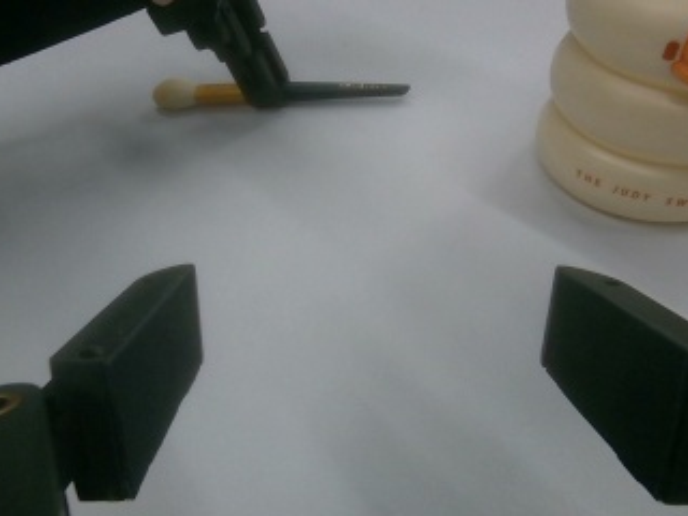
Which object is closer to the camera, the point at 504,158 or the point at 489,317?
the point at 489,317

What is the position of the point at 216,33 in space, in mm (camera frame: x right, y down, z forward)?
(-71, -125, 256)

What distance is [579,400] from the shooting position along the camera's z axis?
91 millimetres

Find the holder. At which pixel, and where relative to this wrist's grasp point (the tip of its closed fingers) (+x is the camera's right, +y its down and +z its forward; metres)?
(658,119), offset (0.113, -0.059, 0.066)

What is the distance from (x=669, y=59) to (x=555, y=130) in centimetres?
6.5

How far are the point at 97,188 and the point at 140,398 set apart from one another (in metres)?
0.250

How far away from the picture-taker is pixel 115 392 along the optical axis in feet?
0.210

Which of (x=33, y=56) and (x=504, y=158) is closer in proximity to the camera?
(x=504, y=158)

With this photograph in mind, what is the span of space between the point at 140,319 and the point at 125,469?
22 millimetres

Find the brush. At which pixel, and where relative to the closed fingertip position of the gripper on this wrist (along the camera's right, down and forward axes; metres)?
(347, 91), offset (-0.003, -0.117, 0.197)

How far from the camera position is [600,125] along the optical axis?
7.78 inches

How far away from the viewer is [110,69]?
0.384 m

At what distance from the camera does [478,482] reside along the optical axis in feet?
0.506

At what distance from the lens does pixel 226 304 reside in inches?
8.39

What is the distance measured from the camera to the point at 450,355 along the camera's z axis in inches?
7.31

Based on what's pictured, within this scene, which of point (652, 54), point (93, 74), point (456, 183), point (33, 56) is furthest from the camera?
point (33, 56)

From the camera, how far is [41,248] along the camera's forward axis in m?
0.252

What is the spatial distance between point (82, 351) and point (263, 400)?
4.86 inches

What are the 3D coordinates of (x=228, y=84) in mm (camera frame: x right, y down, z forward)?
(-81, -121, 324)
